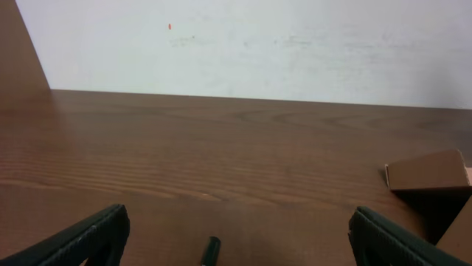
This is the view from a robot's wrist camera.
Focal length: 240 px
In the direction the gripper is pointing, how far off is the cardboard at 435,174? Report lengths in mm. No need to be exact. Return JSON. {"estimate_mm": 142}
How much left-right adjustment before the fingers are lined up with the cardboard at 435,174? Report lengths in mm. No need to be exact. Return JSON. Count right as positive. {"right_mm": 214}
